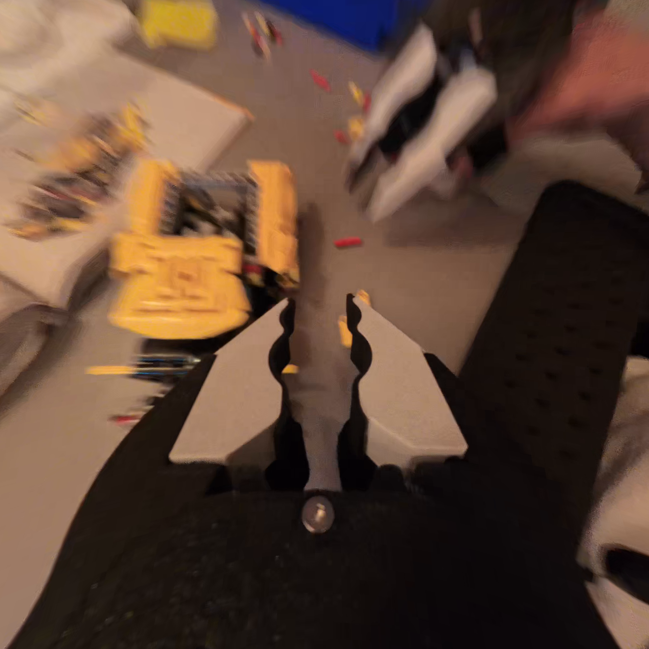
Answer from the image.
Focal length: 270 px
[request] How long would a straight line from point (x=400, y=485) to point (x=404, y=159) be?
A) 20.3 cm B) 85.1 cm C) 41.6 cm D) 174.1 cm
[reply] A
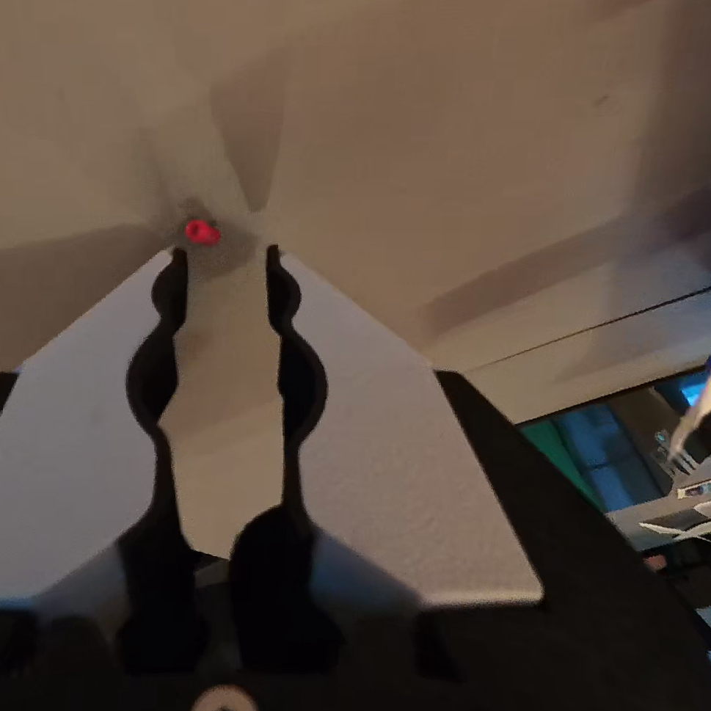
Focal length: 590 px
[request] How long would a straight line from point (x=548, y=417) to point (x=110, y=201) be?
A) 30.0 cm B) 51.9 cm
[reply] A
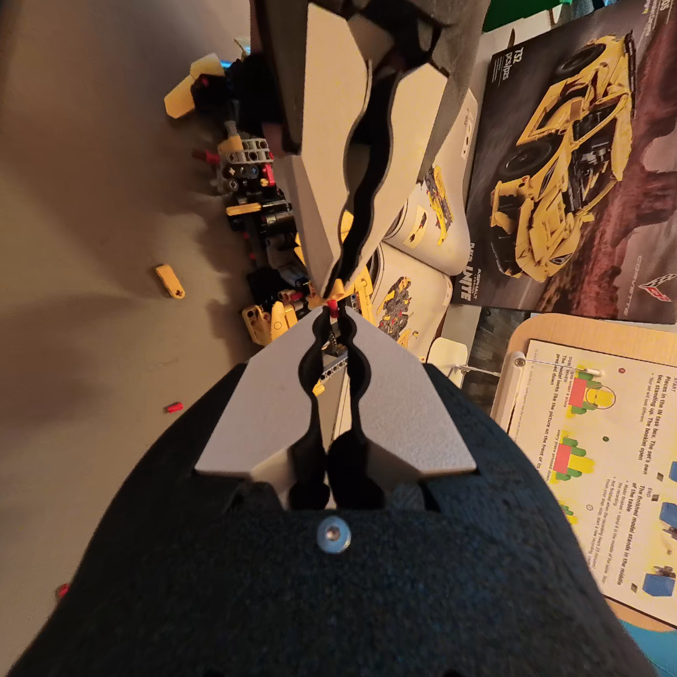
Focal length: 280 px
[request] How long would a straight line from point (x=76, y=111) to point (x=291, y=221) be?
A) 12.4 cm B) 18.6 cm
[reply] A
